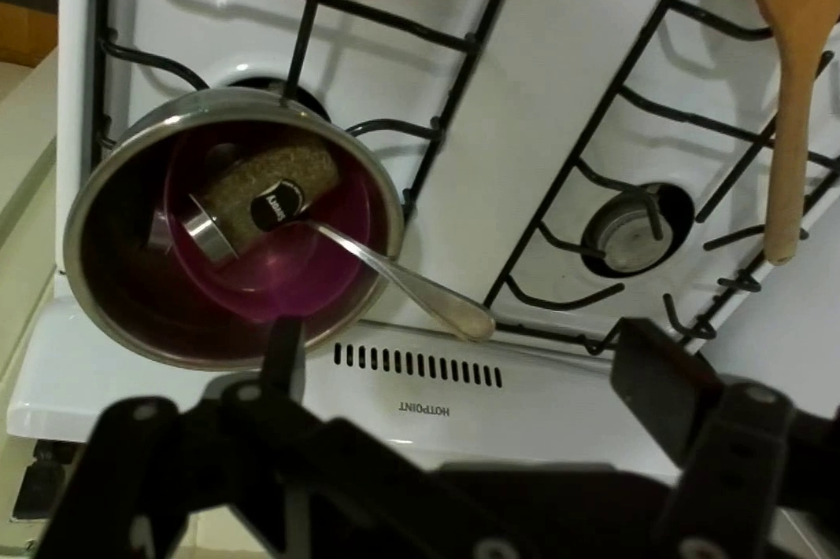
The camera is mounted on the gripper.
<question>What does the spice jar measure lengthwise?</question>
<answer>8.5 centimeters.</answer>
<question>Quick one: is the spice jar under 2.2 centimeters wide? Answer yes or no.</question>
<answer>No.</answer>
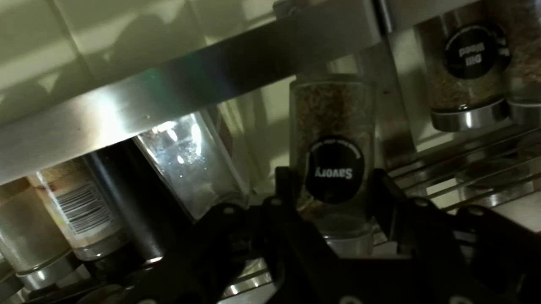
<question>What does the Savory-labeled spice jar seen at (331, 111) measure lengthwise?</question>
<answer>7.6 centimeters.</answer>
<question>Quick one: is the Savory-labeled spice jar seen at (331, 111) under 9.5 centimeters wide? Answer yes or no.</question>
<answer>Yes.</answer>
